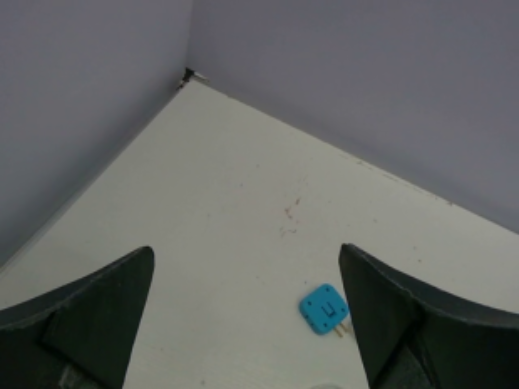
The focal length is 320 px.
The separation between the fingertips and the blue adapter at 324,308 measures thirty-five centimetres.
